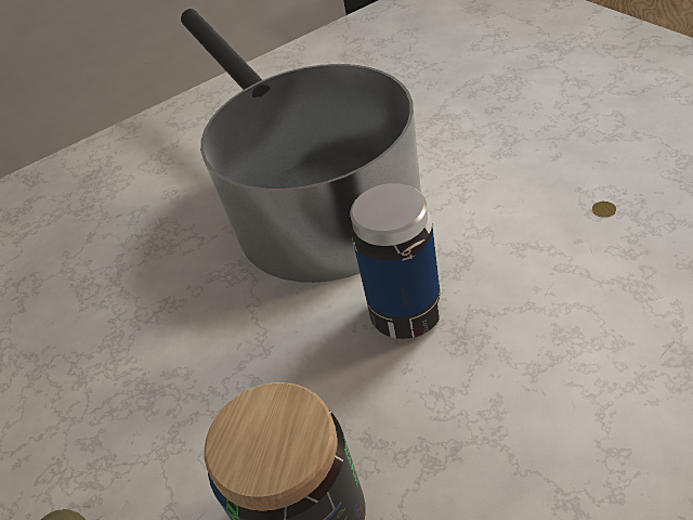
1. Which one is closer to the lens, the surface at (50, 515) or the coin near (603, 209), in this image? Answer in a sentence.
It's the surface at (50, 515).
2. Not the pixel distance, the real one: how far is the pot near (303, 150) from the coin near (603, 209)? Tell me briefly.
About 321 mm apart.
3. how far away is the jar near (396, 259) from the camera in this shot
Tell me briefly.
Approximately 506 mm.
4. Compute the norm of the vector from the surface at (249, 359) to the jar near (396, 259). Tell me briefly.
Best guess: 172 mm.
5. Estimate the distance from the camera to the pot near (303, 150). Tell me briefly.
Estimated at 764 mm.
6. Tell me how far into the scene the surface at (110, 296) sits, measured from the camera. Answer in a sentence.
The camera is 679 mm from the surface at (110, 296).
7. Less than 390 mm from the camera: is that where the surface at (249, 359) is?
no
8. Compute the depth of the surface at (345, 91) in camera coordinates. Answer in a sentence.
The depth is 712 mm.
